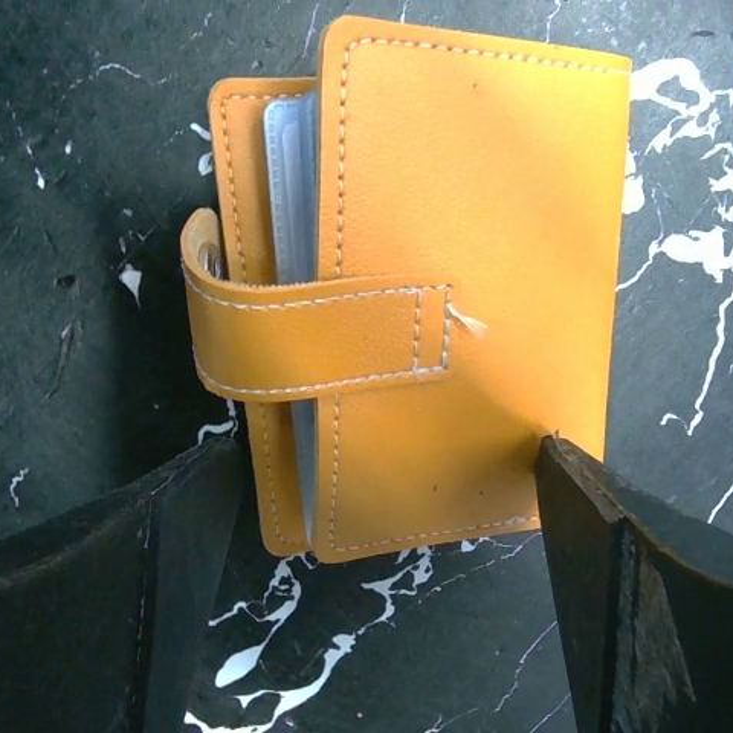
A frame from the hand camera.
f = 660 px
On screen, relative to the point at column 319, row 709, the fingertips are higher.
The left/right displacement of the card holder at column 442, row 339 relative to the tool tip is 13 millimeters right.
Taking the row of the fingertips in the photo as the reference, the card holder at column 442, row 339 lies above it.
